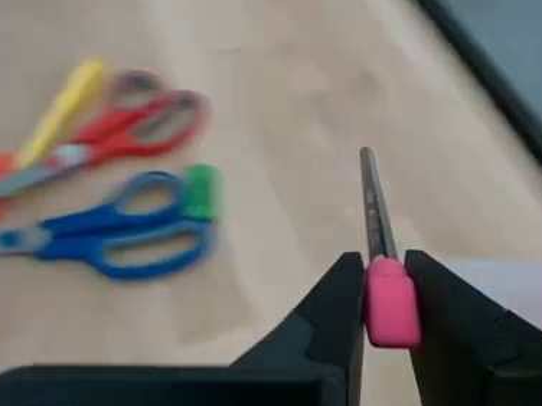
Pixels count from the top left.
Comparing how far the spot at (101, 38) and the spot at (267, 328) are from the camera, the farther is the spot at (101, 38).
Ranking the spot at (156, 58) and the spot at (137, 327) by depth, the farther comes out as the spot at (156, 58).
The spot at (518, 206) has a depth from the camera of 38.0 centimeters.
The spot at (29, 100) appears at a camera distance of 36.8 centimeters.
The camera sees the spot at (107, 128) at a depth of 35.0 centimeters.
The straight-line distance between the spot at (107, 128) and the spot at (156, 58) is 9.5 centimeters.
